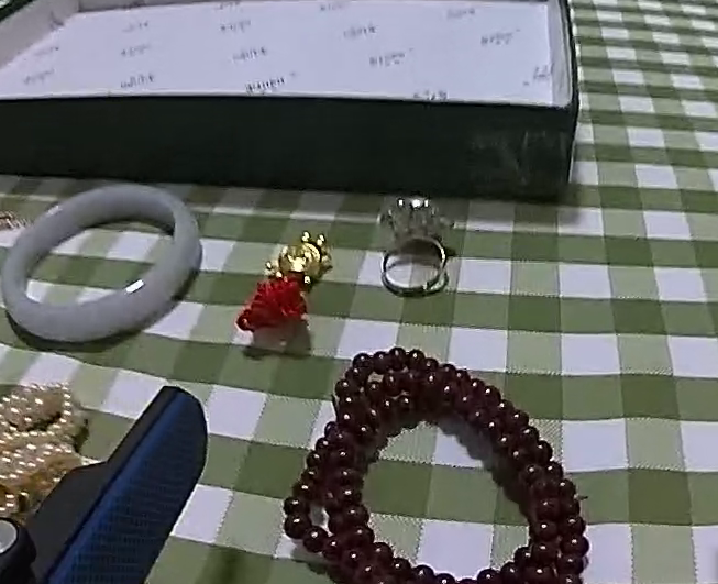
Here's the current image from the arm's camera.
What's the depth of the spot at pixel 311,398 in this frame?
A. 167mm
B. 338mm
A
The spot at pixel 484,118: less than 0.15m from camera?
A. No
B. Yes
A
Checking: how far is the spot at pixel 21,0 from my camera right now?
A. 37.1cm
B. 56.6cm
A
